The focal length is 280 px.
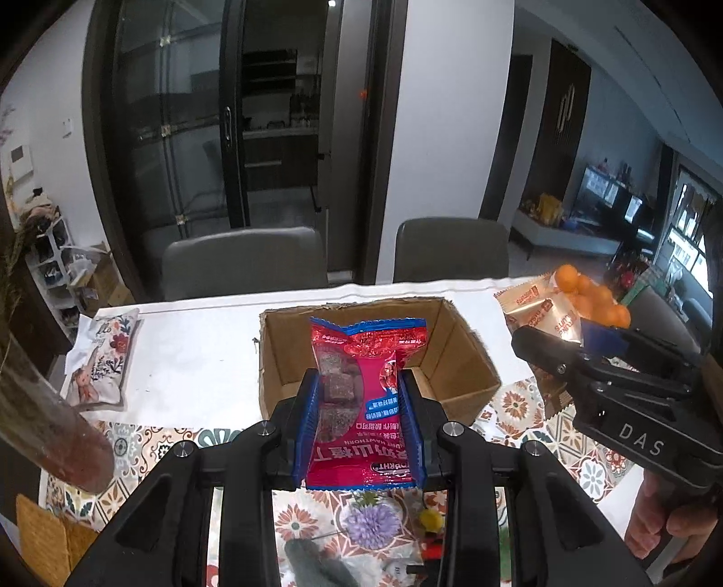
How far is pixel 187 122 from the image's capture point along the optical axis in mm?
916

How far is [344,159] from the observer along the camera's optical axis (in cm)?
136.6

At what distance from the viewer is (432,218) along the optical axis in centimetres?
65.0

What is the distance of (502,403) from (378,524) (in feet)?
0.945

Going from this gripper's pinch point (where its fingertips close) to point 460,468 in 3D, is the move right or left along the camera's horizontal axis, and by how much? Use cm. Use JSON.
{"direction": "right", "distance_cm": 2.6}

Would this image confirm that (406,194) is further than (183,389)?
Yes

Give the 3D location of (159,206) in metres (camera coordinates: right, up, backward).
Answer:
(-1.085, 0.552, -1.159)

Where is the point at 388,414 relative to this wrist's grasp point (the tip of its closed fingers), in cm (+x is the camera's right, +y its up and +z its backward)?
(1.2, -0.6, 3.0)

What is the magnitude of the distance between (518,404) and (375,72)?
56.29 inches

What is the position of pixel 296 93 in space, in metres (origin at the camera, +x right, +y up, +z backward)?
(-0.729, 2.502, -2.488)

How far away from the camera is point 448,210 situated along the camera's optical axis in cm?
143.4

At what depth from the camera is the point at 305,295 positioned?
565 millimetres

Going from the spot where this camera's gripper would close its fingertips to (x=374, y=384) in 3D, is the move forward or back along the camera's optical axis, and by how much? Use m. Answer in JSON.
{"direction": "back", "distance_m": 0.023}

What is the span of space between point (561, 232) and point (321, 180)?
7.635 ft

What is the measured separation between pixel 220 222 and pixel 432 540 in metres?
1.570

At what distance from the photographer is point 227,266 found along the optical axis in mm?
541

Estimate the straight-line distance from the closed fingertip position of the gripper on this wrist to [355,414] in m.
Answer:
0.030

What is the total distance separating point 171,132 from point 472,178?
1595 millimetres

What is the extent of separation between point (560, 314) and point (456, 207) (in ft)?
4.871

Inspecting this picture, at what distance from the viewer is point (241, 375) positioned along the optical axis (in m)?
0.407

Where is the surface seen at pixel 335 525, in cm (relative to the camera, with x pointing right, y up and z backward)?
(-2.8, -26.1, -25.6)

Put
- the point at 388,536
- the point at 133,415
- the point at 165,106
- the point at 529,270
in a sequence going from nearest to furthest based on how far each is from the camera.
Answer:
the point at 388,536
the point at 133,415
the point at 165,106
the point at 529,270

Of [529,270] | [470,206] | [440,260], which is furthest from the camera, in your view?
[529,270]

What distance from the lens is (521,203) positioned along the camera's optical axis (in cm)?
234.0

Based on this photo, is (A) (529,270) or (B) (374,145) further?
(A) (529,270)

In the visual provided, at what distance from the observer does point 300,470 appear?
0.221 feet
